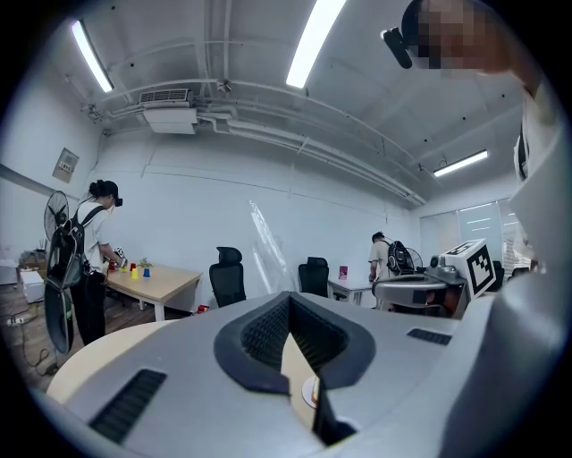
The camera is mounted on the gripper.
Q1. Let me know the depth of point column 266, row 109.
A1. around 1.68 meters

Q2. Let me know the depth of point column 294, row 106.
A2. around 1.82 meters

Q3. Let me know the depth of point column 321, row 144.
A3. around 1.78 meters

